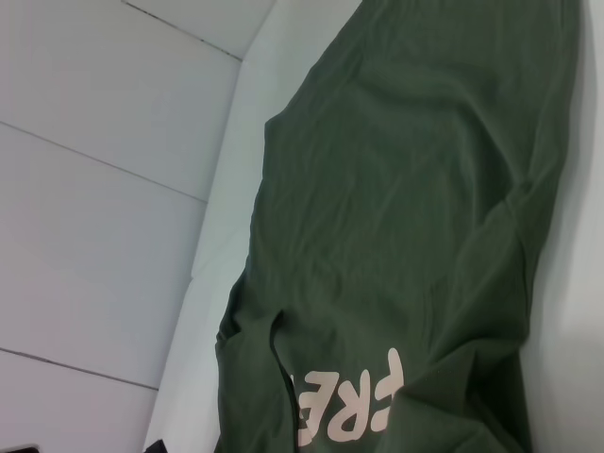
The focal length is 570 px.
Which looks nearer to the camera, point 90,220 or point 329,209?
point 329,209

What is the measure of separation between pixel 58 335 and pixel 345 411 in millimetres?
713

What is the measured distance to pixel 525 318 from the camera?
0.27 metres

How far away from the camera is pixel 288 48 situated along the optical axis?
0.98 m

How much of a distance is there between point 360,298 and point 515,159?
16.3cm

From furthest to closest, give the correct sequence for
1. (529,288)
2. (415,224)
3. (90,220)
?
(90,220) → (415,224) → (529,288)

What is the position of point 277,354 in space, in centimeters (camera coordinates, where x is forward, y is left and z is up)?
(49.8, 2.6, -10.9)

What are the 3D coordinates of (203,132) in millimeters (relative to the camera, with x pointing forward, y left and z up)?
(1240, 225, 209)

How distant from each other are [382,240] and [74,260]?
742 millimetres

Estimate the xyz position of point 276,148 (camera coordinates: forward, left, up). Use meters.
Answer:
(0.791, 0.042, 0.112)

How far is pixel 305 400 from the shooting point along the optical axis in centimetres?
42.4

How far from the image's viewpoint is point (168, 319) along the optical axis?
1049mm

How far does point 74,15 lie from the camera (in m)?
1.17

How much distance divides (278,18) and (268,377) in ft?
2.70

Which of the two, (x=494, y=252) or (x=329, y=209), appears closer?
(x=494, y=252)

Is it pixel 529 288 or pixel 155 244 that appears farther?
pixel 155 244

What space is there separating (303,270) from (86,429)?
574mm

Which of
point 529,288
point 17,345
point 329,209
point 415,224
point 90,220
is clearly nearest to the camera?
point 529,288

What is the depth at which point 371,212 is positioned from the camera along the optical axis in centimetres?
46.8

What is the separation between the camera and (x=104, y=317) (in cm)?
99.7

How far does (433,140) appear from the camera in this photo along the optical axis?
0.42m

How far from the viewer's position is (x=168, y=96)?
1.23 metres

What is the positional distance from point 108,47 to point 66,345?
2.014 feet
